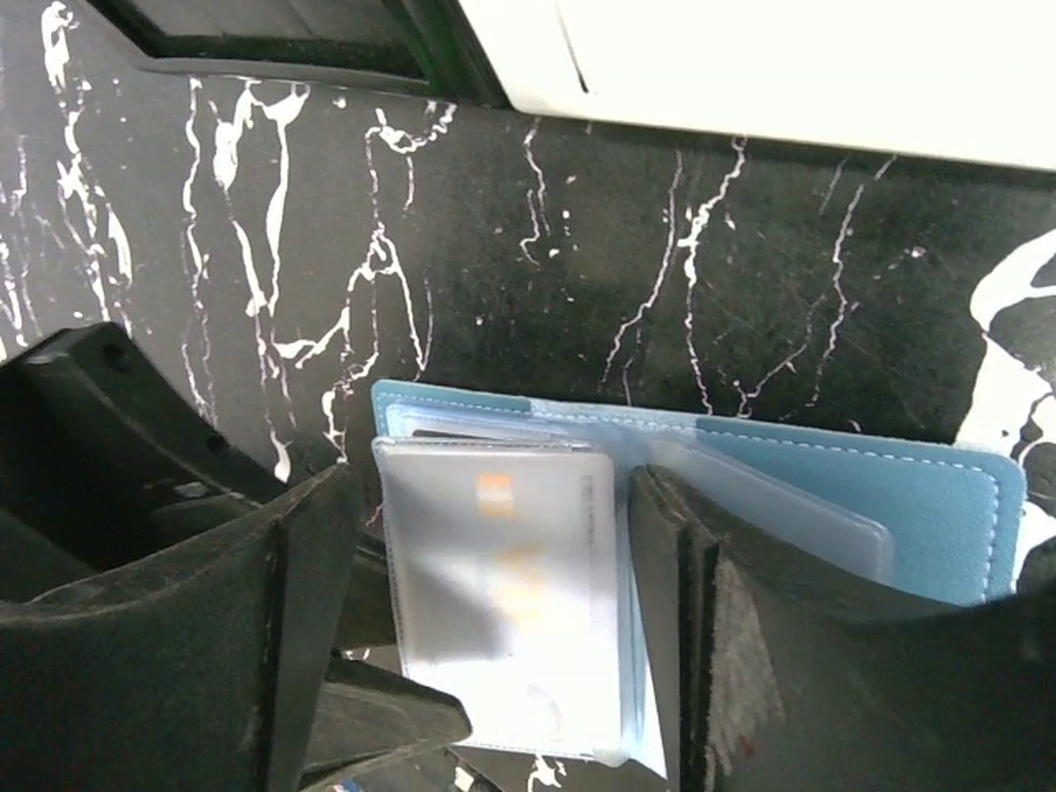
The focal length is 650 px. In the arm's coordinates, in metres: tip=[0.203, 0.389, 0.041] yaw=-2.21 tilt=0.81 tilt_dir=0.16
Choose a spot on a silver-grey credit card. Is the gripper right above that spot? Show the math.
Silver-grey credit card: at (494, 543)
Going straight down, the gripper lands at: (493, 475)
Error right in the image ≈ 0.006 m
Error up in the image ≈ -0.012 m
Image right, in the arm's axes = (cos(yaw), sin(yaw)) = (cos(-2.21), sin(-2.21)) = (-0.597, -0.803)
Image up, in the arm's axes = (-sin(yaw), cos(yaw)) = (0.803, -0.597)
Move = error right * image right + error up * image up = 0.006 * (-0.597, -0.803) + (-0.012) * (0.803, -0.597) = (-0.013, 0.002) m
Target = tip + move = (0.203, 0.389) + (-0.013, 0.002) = (0.190, 0.391) m
Length of the move = sqrt((-0.013)^2 + 0.002^2) = 0.013 m
Lined up (within 0.02 m)? 0.013 < 0.02, so yes
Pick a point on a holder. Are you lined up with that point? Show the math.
Holder: at (941, 512)
Going straight down, the gripper lands at: (493, 475)
Error right in the image ≈ 0.086 m
Error up in the image ≈ 0.009 m (as if seen from straight overhead; perspective puts the point's pixel below the landing spot)
Image right, in the arm's axes = (cos(yaw), sin(yaw)) = (cos(-2.21), sin(-2.21)) = (-0.597, -0.803)
Image up, in the arm's axes = (-sin(yaw), cos(yaw)) = (0.803, -0.597)
Move = error right * image right + error up * image up = 0.086 * (-0.597, -0.803) + 0.009 * (0.803, -0.597) = (-0.044, -0.074) m
Target = tip + move = (0.203, 0.389) + (-0.044, -0.074) = (0.159, 0.315) m
Length of the move = sqrt((-0.044)^2 + (-0.074)^2) = 0.086 m
Lined up (within 0.02 m)? 0.086 >= 0.02, so no
